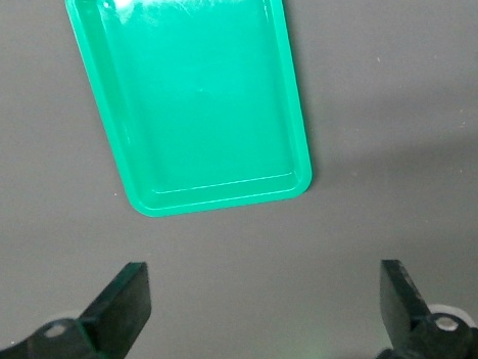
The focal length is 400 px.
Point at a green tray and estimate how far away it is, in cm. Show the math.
Location: (182, 35)
Edges: (96, 102), (292, 63)
Size in pixels = sqrt((292 - 96)^2 + (102 - 63)^2) = 200 px
Physical size ≈ 26.5 cm
Depth = focal length * physical size / size in pixels = 400 * 26.5 / 200 = 53.0 cm
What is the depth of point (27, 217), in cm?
61.3
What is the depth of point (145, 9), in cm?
51.2
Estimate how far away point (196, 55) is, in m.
0.525
